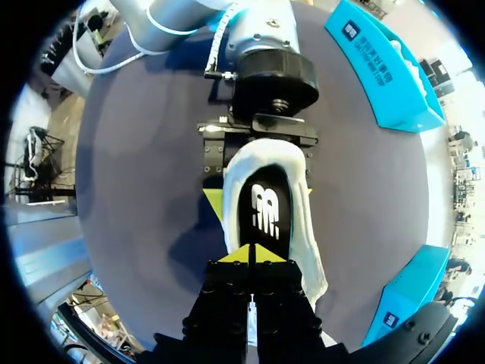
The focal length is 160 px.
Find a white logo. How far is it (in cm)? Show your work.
Pixel: (265, 199)
Edge pixels: (265, 189), (265, 233)
Span in pixels = 233 - 189 = 44 px
True span ≈ 4.7 cm
Depth = focal length · true span / span in pixels = 160 · 4.7 / 44 = 17.1 cm
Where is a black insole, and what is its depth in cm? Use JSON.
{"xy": [265, 216], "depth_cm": 16.8}
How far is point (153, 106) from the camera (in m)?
0.191
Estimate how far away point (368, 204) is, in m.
0.240
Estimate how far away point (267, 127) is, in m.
0.151
